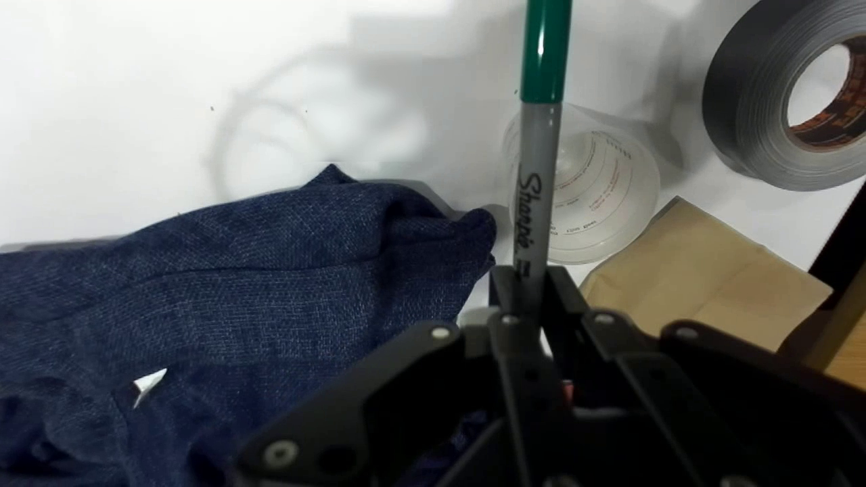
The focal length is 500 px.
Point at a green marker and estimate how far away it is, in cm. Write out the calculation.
Position in the image: (536, 164)
Edges: (520, 155), (555, 158)
Apparent span = √((555 - 520)² + (158 - 155)²) = 35 px
Real span ≈ 1.0 cm
Depth = focal length · real span / apparent span = 500 · 1.0 / 35 = 14.3 cm
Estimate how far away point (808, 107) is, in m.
0.384
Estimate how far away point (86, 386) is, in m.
0.430
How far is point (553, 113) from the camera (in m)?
0.139
